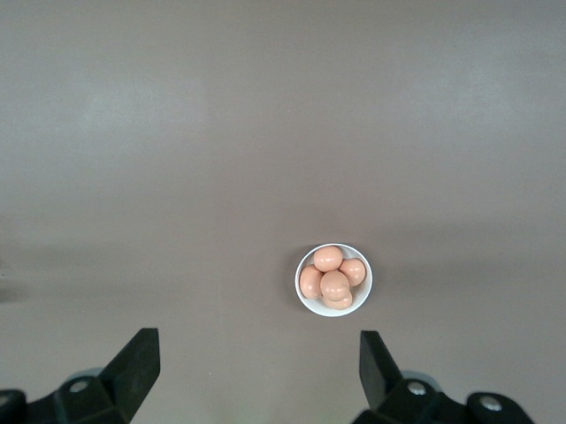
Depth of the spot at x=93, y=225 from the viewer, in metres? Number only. 0.561
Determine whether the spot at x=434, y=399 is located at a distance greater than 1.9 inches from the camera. yes
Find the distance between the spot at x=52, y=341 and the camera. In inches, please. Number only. 23.4
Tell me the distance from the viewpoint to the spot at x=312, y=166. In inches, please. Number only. 21.4
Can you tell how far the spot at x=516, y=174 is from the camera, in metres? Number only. 0.546
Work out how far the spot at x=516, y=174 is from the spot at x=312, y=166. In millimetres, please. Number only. 329
